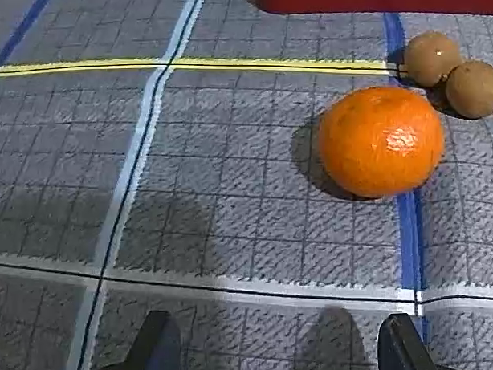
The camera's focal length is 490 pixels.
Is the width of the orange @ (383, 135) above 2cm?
Yes

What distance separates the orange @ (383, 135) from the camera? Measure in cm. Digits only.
15.2

